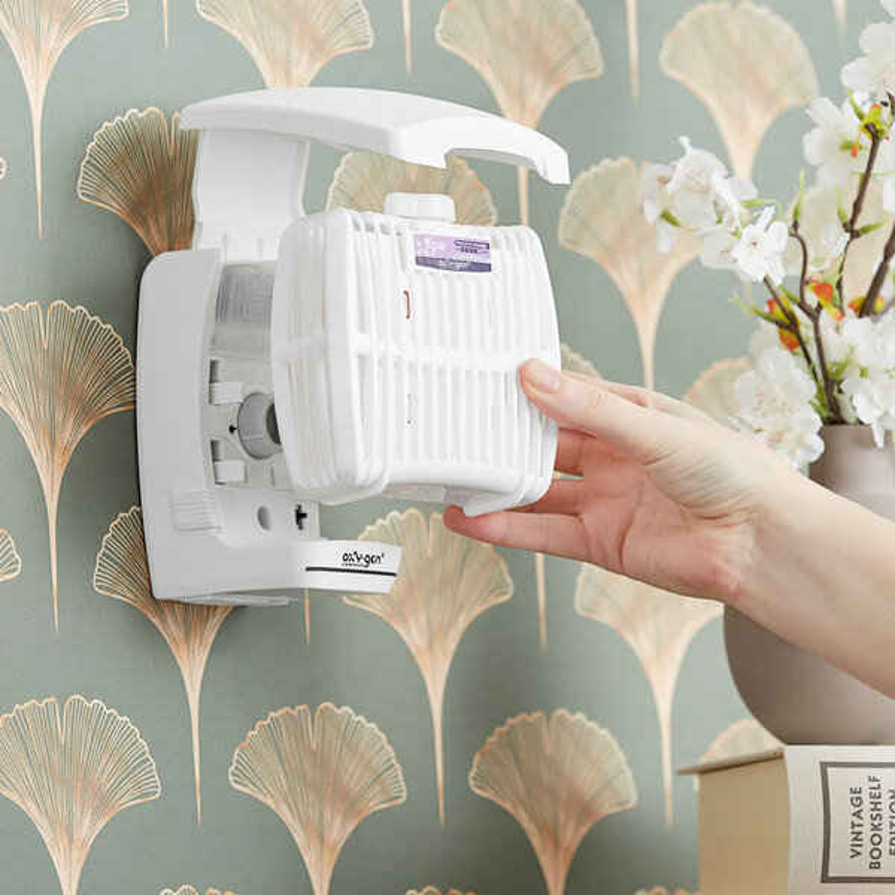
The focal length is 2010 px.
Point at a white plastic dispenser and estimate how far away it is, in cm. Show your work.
Location: (334, 348)
Opposite edges: (231, 603), (433, 102)
Size in pixels = √((433 − 231)² + (603 − 102)²) = 540 px
Actual size ≈ 20.2 cm
Distance from the camera = focal length × actual size / size in pixels = 2010 × 20.2 / 540 = 75.2 cm
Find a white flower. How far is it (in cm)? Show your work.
Location: (780, 406)
Opposite edges: (760, 357), (804, 464)
Size in pixels = √((804 − 760)² + (464 − 357)²) = 116 px
Actual size ≈ 5.2 cm
Distance from the camera = focal length × actual size / size in pixels = 2010 × 5.2 / 116 = 90.1 cm
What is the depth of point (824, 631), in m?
0.803
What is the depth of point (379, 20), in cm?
92.5
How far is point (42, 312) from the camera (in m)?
0.811
